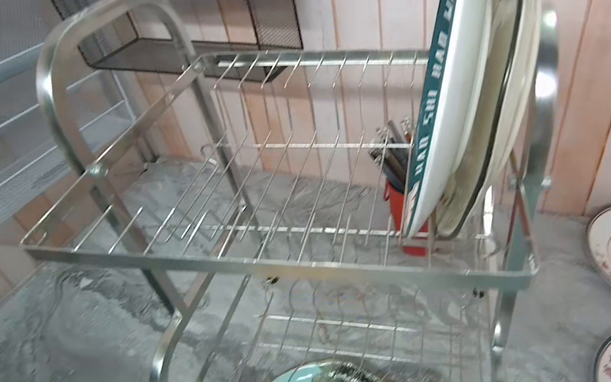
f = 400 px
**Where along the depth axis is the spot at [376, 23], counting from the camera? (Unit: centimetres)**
Roughly 59.7cm.

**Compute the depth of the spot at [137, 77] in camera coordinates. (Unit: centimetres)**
88.3cm, roughly.

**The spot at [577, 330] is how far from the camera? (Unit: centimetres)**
Approximately 46.5cm.

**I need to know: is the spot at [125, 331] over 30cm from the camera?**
yes

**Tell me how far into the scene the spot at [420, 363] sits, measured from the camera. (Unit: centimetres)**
Somewhere near 49.0cm.

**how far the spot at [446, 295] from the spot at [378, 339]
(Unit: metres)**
Around 0.114m.

